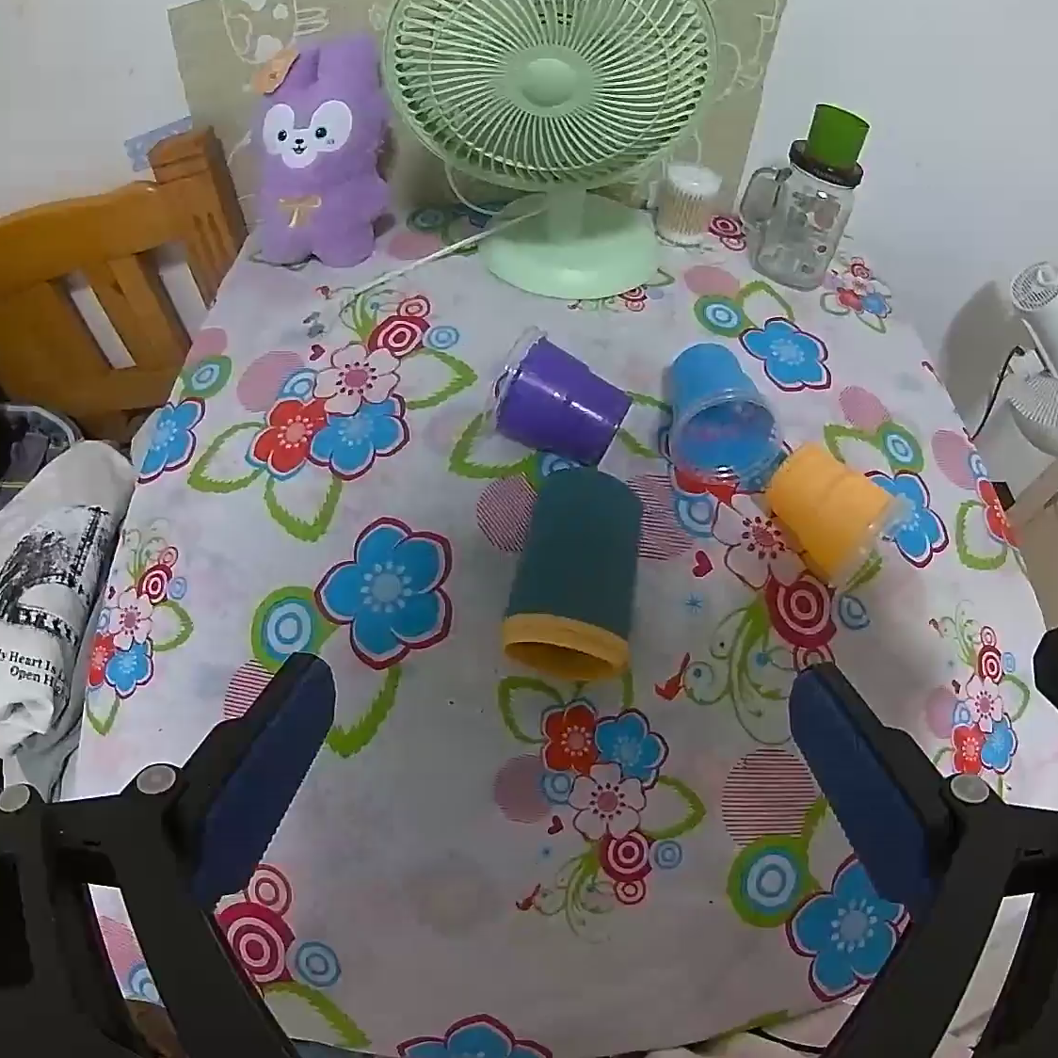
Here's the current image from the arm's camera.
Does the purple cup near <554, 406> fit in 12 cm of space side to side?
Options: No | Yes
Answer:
Yes
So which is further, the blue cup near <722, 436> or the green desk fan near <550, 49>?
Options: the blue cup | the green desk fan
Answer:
the blue cup
